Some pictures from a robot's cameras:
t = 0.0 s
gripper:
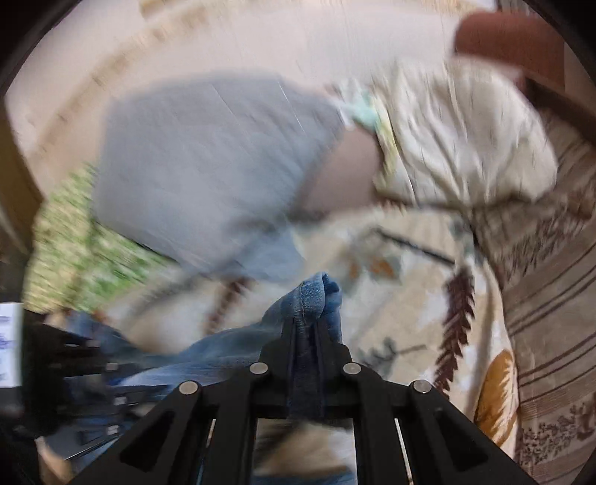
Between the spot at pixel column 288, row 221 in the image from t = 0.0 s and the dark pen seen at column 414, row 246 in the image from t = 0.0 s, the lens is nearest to the dark pen seen at column 414, row 246 in the image from t = 0.0 s.
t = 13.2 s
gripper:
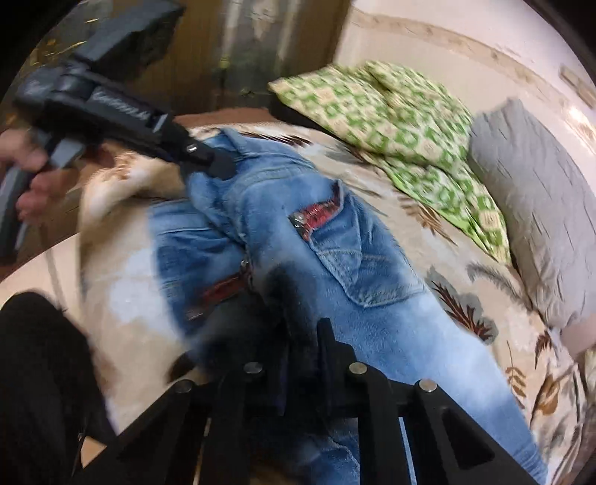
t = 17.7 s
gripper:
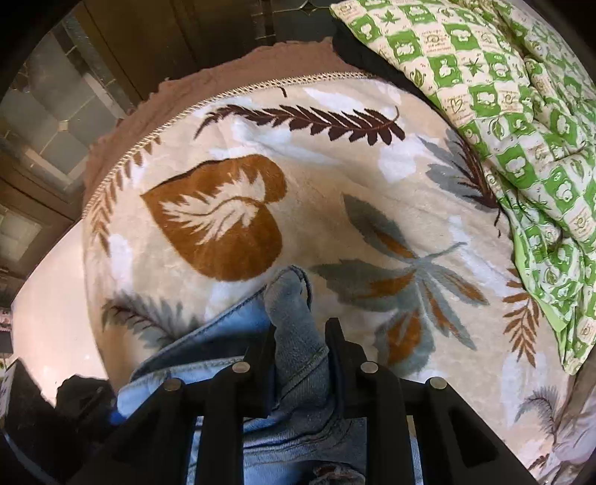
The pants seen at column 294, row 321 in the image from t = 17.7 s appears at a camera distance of 0.10 metres.
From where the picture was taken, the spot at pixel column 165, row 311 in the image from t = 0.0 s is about 0.34 metres away.
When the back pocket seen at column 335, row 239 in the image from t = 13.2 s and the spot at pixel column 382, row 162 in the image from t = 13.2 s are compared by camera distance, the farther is the spot at pixel column 382, row 162 in the image from t = 13.2 s.
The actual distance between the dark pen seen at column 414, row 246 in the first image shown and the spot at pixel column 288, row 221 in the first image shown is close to 0.23 metres.
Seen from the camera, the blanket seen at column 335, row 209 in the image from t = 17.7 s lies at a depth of 0.17 metres.
